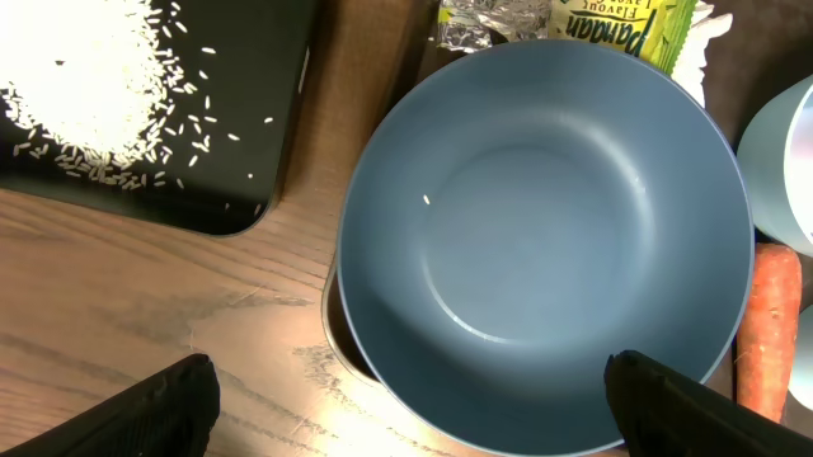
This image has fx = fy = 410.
### tool tip to the carrot, distance please
Roughly is fine. Write numbers in words.
ten inches

### What lateral offset do the fingertips have to make up to be aligned with the large dark blue round dish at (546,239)? Roughly is fine. Write numbers in words.
right: three inches

### How far forward of the tool tip is the large dark blue round dish, along the tool axis? Roughly is fine. Write numbers in words.
six inches

